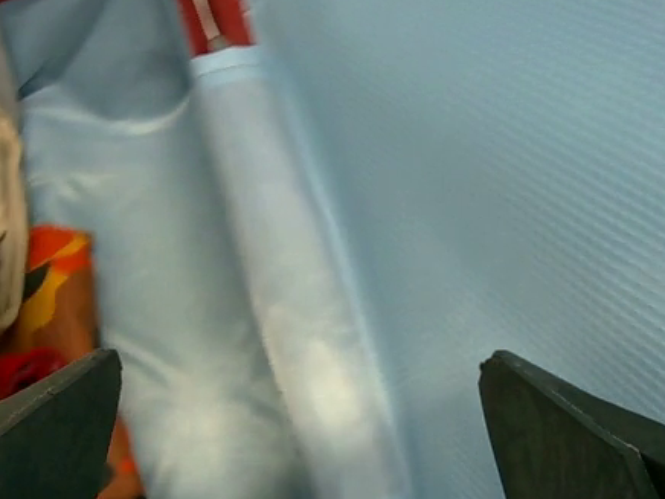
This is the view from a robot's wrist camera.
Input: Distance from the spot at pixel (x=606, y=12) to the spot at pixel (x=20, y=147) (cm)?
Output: About 34.8 centimeters, straight-line.
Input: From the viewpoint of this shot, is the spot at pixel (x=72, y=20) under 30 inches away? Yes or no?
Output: Yes.
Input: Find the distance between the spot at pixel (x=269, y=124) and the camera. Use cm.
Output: It's 30.3 centimeters away.
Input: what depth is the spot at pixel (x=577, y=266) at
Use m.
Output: 0.207 meters or so.
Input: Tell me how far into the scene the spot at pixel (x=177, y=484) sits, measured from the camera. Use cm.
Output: Maybe 35.8 centimeters.
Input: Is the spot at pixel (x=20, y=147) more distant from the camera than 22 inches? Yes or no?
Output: No.
